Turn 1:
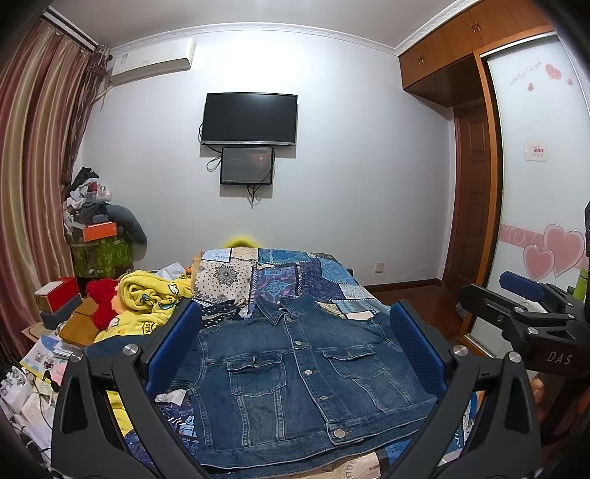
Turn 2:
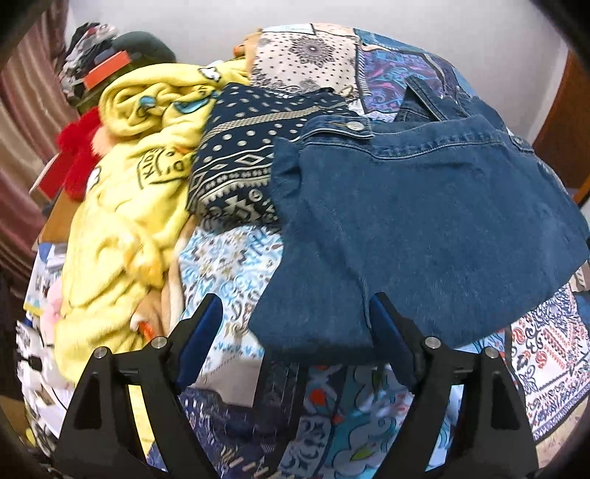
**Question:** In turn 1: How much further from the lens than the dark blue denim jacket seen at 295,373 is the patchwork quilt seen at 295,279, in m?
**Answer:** 0.5 m

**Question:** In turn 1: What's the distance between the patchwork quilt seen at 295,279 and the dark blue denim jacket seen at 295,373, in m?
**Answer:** 0.5 m

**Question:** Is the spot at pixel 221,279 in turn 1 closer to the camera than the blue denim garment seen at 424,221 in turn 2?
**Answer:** no

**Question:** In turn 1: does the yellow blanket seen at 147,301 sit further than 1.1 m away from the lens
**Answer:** no

